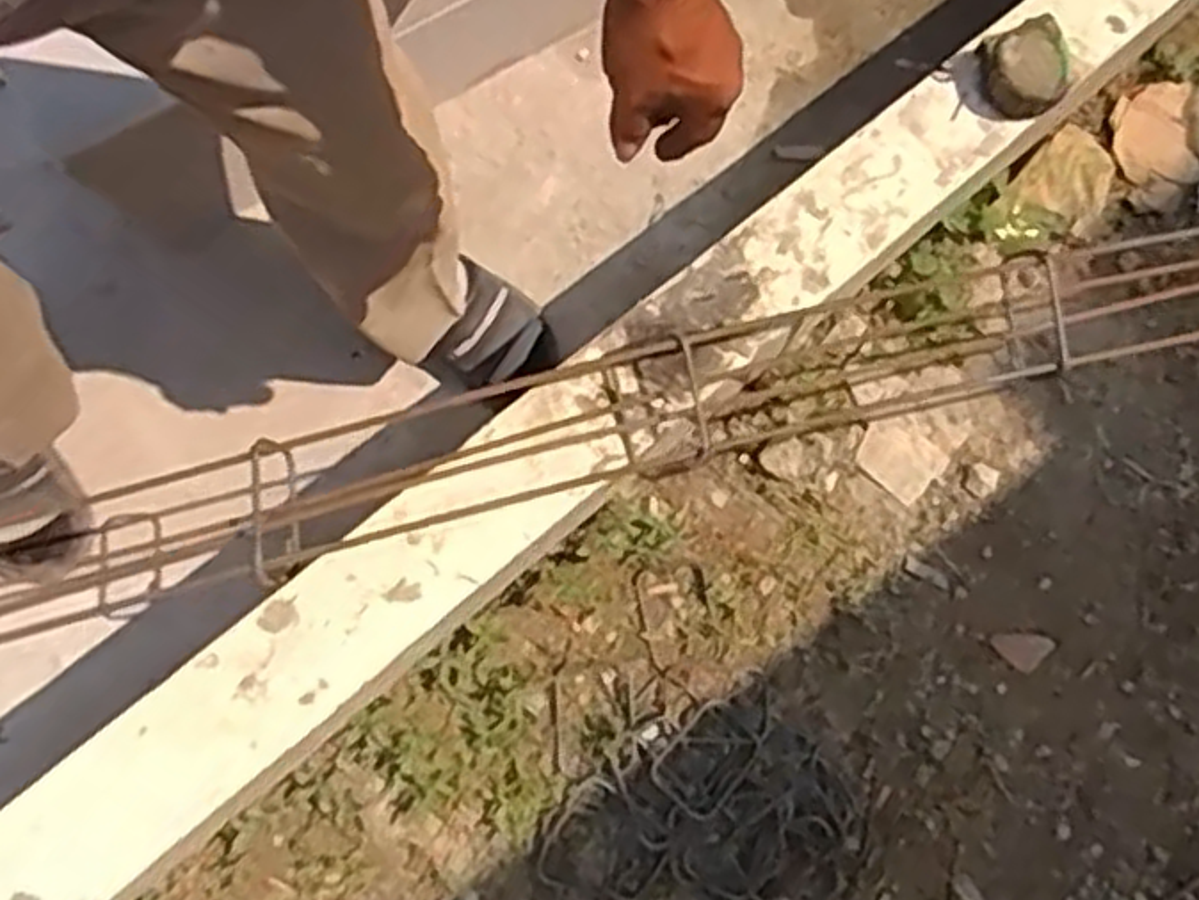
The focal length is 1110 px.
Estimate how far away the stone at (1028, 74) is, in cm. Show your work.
Opposite edges: (1027, 19), (1027, 120)
Real size ≈ 9.1 cm
Size in the image = 120 − 19 = 101 px
Distance = focal length × real size ÷ size in the image = 1110 × 9.1 ÷ 101 = 100.0 cm
